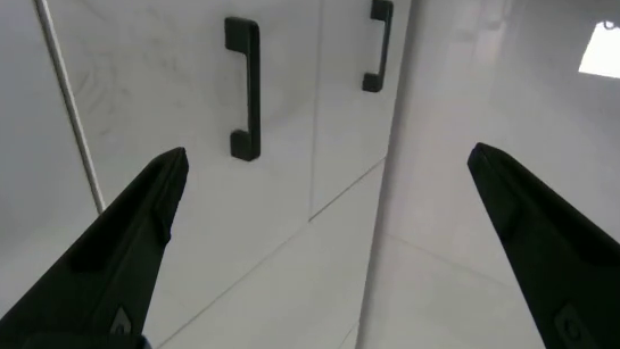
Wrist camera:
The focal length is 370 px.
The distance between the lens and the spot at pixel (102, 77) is 0.186 m.
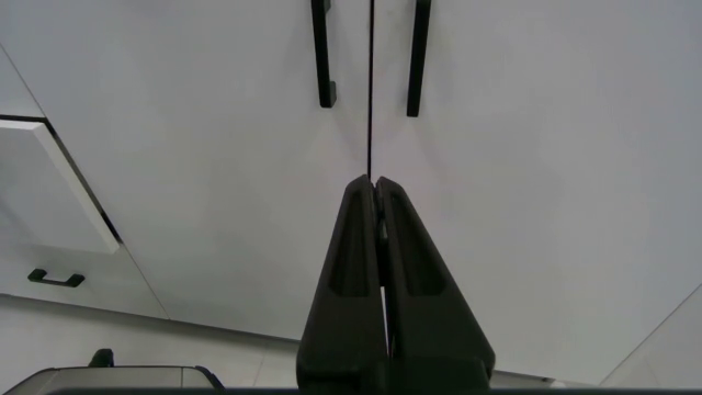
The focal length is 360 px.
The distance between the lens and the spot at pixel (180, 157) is 0.406 m.
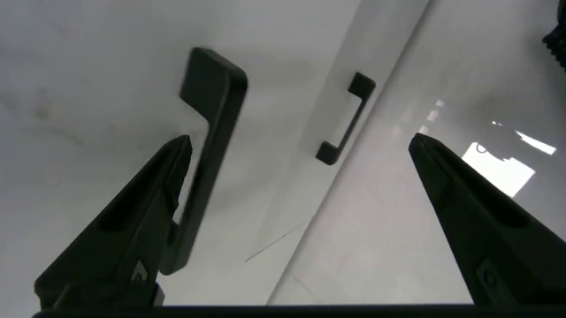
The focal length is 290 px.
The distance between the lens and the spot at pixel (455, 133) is 0.410 m.
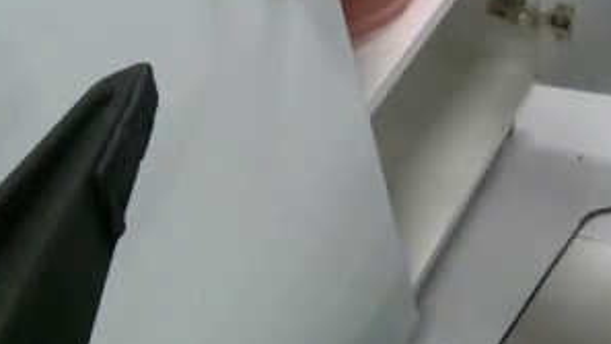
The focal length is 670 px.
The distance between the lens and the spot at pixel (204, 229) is 0.338 m.
